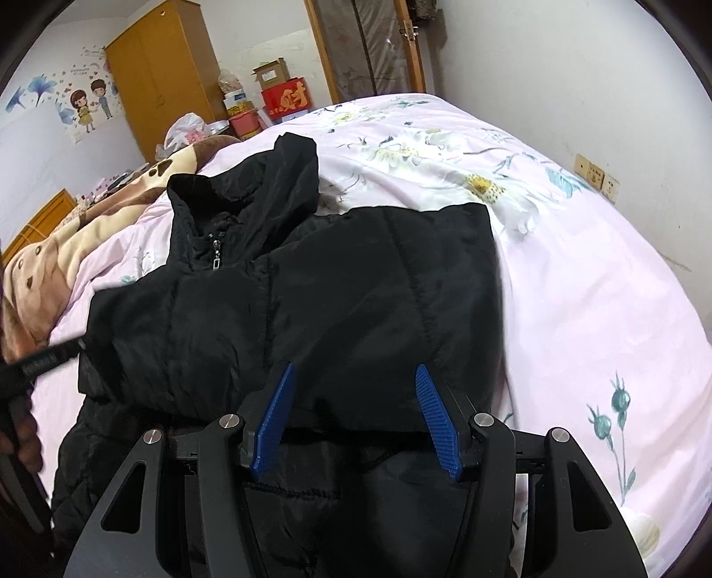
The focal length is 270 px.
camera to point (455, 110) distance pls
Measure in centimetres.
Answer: I'd say 53.0 cm.
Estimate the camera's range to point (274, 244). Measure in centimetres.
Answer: About 29.7 cm.
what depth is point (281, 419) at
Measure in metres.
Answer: 0.088 m, roughly.
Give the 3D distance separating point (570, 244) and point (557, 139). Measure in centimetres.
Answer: Roughly 113.8 cm in a straight line.
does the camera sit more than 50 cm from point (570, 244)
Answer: no
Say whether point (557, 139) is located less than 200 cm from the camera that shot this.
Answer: yes
